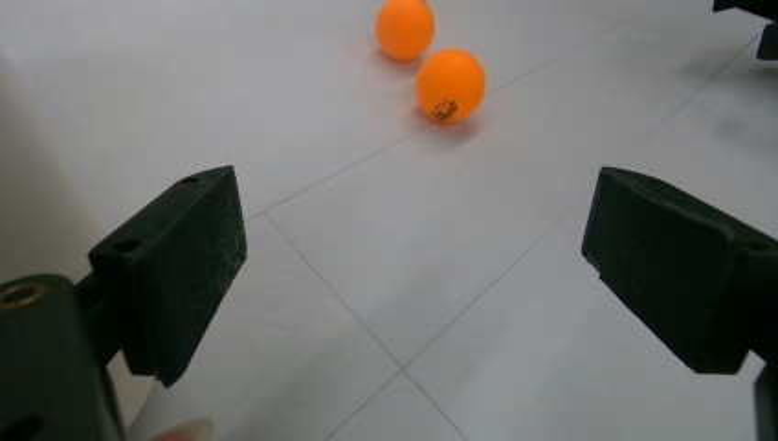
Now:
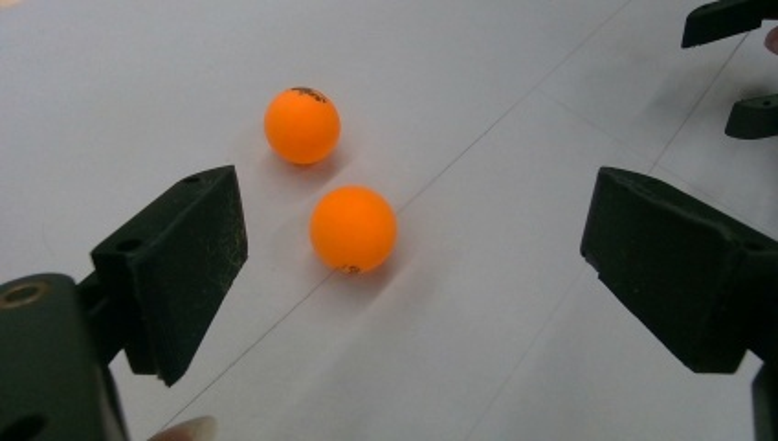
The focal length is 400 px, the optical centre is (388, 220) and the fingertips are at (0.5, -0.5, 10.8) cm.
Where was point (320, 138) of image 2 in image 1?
[420, 35]
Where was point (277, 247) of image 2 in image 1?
[381, 107]
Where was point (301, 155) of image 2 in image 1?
[403, 50]
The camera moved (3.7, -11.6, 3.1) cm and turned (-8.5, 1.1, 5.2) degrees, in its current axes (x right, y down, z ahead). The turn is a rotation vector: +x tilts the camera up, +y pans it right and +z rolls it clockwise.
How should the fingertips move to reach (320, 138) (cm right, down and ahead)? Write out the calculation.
Same point in image 1: (420, 35)
Lens distortion: small
Corrected for the turn = (420, 35) rotated by (8.5, -1.1, -5.2) degrees = (394, -45)
Disparity in y = -45 - 138 = -183 px
Pixels from centre = -45 - 220 = -265 px
Depth = (focal length * move down - pixels from centre * move ahead) / disparity = (400 * (-11.6) - (-265) * 3.1) / (-183) = (-4640 - (-821.5)) / (-183) = -3818.5 / (-183) = 20.9 cm
Right of the camera = (x - centre x) * depth / focal length = (320 - 388) * 20.9 / 400 = -3.6 cm
Down from the camera = (y - centre y) * depth / focal length = (138 - 220) * 20.9 / 400 = -4.3 cm
Offset = (right, down, depth) - fingertips = (-3.6, -4.3, 20.9) - (0.5, -0.5, 10.8) = (-4.1, -3.8, 10.1) cm
Would the fingertips close on that exact spot? no
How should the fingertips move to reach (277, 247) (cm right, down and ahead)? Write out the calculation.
Same point in image 1: (381, 107)
Lens distortion: small
Corrected for the turn = (381, 107) rotated by (8.5, -1.1, -5.2) degrees = (359, 41)
Disparity in y = 41 - 247 = -206 px
Pixels from centre = 41 - 220 = -179 px
Depth = (focal length * move down - pixels from centre * move ahead) / disparity = (400 * (-11.6) - (-179) * 3.1) / (-206) = (-4640 - (-554.9)) / (-206) = -4085.1 / (-206) = 19.8 cm
Right of the camera = (x - centre x) * depth / focal length = (277 - 388) * 19.8 / 400 = -5.5 cm
Down from the camera = (y - centre y) * depth / focal length = (247 - 220) * 19.8 / 400 = 1.3 cm
Offset = (right, down, depth) - fingertips = (-5.5, 1.3, 19.8) - (0.5, -0.5, 10.8) = (-6.0, 1.8, 9.0) cm
Would the fingertips close on that exact spot? no
